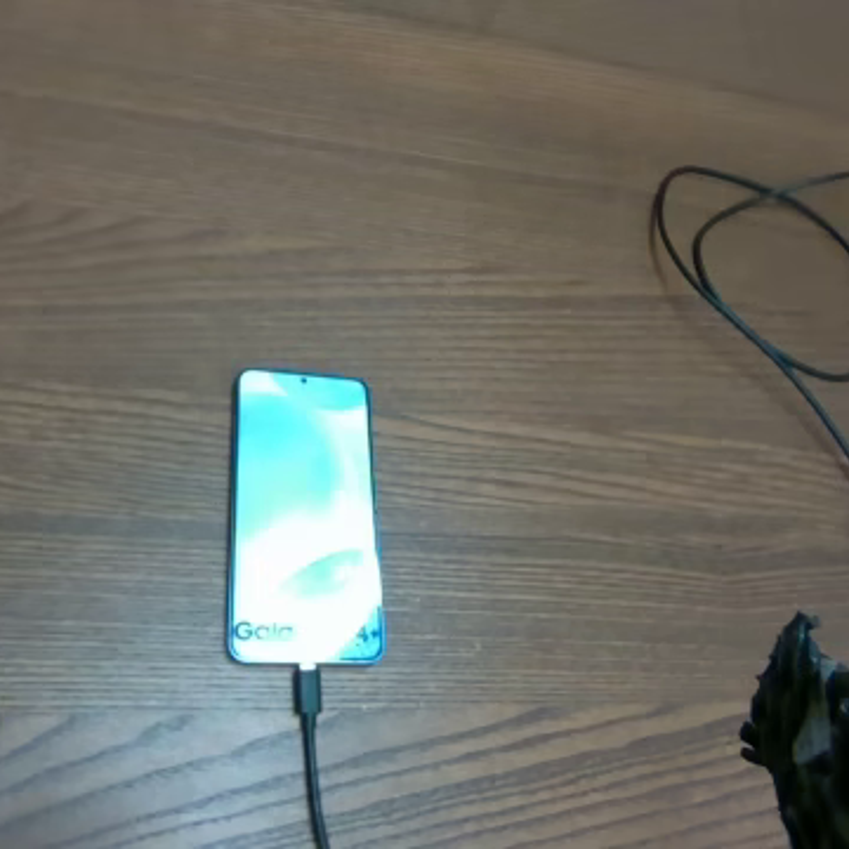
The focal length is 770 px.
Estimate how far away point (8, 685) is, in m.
0.327
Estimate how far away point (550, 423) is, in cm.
46.8
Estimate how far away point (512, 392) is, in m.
0.472
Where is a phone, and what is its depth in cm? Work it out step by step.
Pixel: (305, 553)
Edges: (305, 664), (314, 376)
Span in the image = √((314 − 305)² + (664 − 376)²) = 288 px
Real span ≈ 15.5 cm
Depth = focal length × real span / span in the image = 770 × 15.5 / 288 = 41.4 cm
